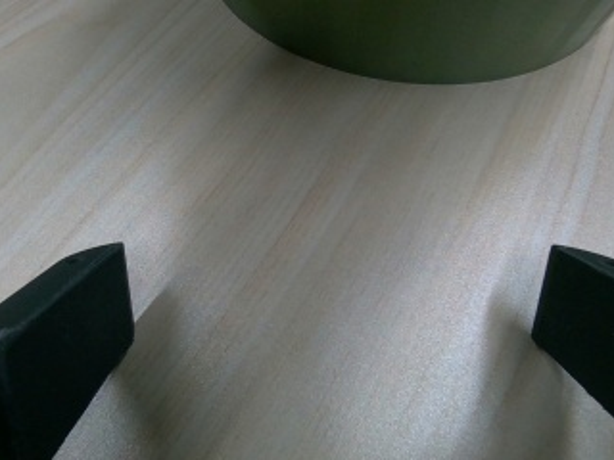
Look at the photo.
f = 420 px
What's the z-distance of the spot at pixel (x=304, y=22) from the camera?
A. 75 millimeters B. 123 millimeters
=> B
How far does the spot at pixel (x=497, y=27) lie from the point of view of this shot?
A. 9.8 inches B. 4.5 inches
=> B
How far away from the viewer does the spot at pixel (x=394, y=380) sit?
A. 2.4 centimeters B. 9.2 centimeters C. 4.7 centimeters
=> B
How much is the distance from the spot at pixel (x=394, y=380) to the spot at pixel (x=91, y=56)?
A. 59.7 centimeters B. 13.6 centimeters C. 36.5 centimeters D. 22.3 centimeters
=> B
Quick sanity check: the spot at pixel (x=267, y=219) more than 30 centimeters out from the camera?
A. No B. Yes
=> A
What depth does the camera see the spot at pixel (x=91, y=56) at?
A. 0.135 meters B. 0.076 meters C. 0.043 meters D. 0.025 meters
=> A
